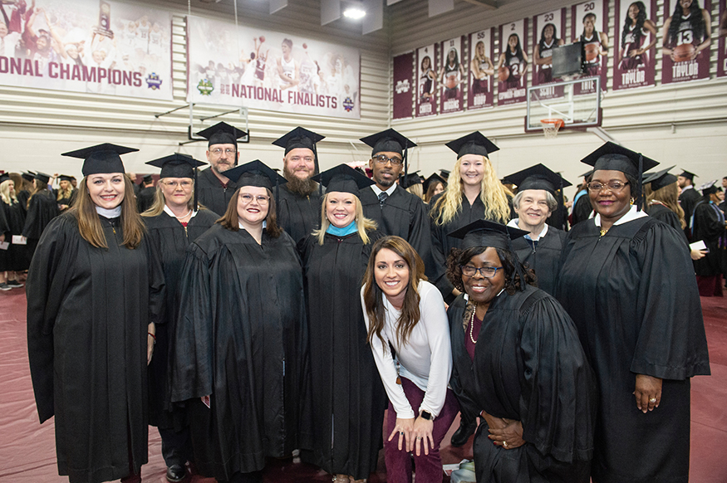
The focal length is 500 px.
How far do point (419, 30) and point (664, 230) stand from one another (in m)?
14.5

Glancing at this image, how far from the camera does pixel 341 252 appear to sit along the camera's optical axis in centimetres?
308

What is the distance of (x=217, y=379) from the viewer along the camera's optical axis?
9.33ft

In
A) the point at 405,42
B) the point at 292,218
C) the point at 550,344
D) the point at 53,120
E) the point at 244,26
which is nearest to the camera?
the point at 550,344

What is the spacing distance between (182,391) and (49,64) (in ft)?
34.5

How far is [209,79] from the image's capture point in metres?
12.5

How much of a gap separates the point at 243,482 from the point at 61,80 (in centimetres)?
1071

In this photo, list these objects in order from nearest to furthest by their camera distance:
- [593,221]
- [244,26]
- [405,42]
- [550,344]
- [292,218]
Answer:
[550,344]
[593,221]
[292,218]
[244,26]
[405,42]

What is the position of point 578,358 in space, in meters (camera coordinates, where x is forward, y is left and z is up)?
(2.16, -0.93, -0.50)

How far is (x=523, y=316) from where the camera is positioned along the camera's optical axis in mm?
2289

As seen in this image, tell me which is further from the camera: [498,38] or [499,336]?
[498,38]

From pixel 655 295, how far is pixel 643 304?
0.08 metres

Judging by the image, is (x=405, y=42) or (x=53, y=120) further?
(x=405, y=42)

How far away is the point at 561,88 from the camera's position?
36.9 ft

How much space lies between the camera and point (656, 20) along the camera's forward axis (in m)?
10.4

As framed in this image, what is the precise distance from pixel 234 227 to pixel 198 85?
10.6 meters

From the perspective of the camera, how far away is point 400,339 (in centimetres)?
274

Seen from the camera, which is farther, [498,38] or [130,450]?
[498,38]

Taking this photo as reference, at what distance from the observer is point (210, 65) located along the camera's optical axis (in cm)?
1251

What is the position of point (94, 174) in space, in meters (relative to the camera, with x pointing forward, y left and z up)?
(2.80, 1.50, 0.37)

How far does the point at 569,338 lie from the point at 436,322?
667 millimetres

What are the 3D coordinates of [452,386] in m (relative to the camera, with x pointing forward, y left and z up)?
(2.65, -0.47, -0.76)

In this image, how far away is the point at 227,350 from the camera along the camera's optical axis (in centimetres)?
287
